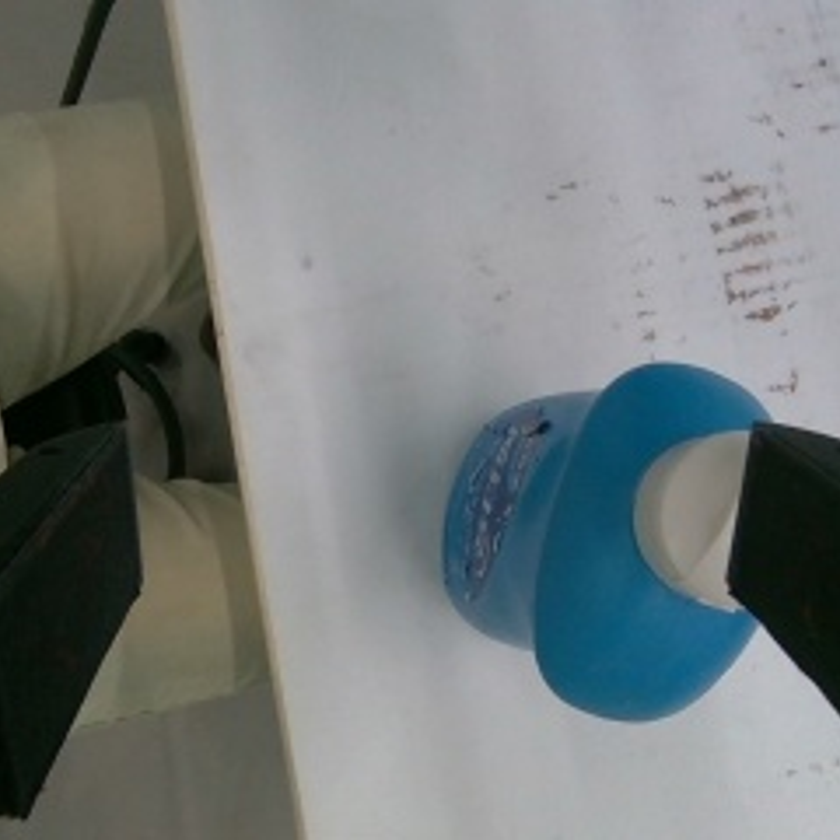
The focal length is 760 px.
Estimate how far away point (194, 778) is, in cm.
98.4
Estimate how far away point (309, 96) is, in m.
0.34
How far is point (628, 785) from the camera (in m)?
0.32
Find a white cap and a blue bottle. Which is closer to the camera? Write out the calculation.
White cap: pixel (694, 474), depth ≈ 13.4 cm
Blue bottle: pixel (558, 589), depth ≈ 17.5 cm
Comparison: 13.4 < 17.5
Closer: white cap
